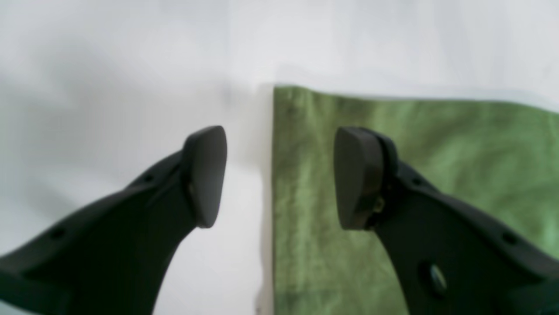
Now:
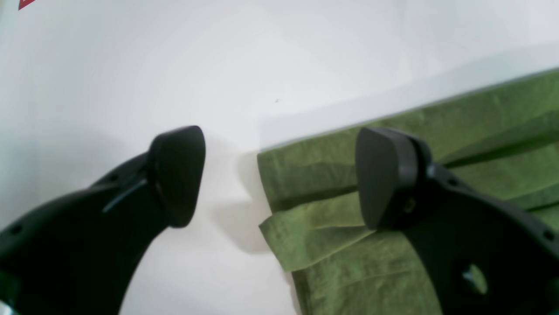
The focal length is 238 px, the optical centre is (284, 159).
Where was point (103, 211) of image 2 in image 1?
on the gripper
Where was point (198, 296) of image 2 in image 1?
out of view
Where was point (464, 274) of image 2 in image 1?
on the gripper
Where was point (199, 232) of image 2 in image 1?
out of view
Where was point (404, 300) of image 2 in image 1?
out of view
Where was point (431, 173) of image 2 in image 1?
on the gripper
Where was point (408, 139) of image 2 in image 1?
on the gripper
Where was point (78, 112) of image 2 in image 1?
out of view
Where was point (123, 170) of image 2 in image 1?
on the gripper
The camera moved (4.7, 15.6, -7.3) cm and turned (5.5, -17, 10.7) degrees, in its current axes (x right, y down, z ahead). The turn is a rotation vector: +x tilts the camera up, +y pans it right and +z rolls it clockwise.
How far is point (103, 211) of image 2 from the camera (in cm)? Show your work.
Same point in image 1: it moves with the camera, so can't triangulate
Depth ≈ 6.1 cm
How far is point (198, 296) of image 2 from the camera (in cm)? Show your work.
Same point in image 1: out of view, so can't triangulate
Depth ≈ 23.9 cm
